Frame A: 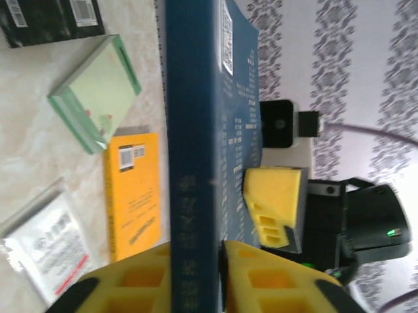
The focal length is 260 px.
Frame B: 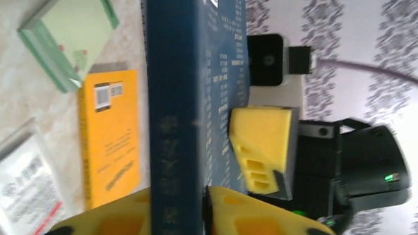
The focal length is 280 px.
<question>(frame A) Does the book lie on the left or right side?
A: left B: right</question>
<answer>A</answer>
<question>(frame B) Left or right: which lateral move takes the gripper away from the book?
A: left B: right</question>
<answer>B</answer>
